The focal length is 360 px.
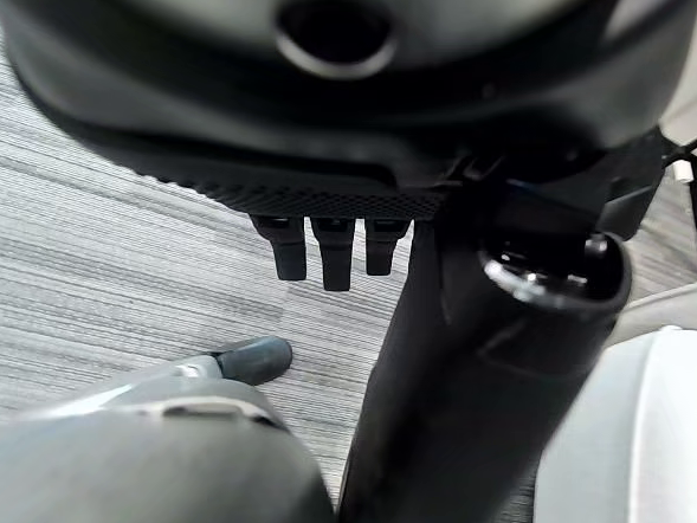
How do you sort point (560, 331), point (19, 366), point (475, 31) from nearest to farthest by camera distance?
point (475, 31) → point (560, 331) → point (19, 366)

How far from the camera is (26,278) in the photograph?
54.3 cm

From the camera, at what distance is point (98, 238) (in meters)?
0.582

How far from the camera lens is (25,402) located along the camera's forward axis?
492 millimetres

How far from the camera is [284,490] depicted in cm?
15.2

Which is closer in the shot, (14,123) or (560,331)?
(560,331)

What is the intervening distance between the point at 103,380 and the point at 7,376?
11.4 centimetres

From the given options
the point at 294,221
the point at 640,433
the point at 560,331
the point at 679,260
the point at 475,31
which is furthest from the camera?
the point at 679,260

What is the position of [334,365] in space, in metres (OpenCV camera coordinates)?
(-0.024, 0.175, 0.598)

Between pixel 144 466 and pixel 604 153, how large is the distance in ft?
0.638

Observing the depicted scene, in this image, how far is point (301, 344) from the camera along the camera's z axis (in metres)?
0.597

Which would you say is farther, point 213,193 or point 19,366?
point 19,366

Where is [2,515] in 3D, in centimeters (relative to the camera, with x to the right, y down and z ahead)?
(-11.7, 8.6, 12.1)

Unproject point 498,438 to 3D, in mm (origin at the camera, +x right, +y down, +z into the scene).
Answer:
(36, 43, 81)

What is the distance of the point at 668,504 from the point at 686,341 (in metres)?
0.192

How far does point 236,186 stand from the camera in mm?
75

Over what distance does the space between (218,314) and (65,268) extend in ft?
0.726

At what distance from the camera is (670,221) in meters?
0.926

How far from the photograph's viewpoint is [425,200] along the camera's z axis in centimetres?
7.7

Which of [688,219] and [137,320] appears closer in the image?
[137,320]

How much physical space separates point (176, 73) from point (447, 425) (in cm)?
8.7

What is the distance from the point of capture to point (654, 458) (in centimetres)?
35.3

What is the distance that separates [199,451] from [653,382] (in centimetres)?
50.3
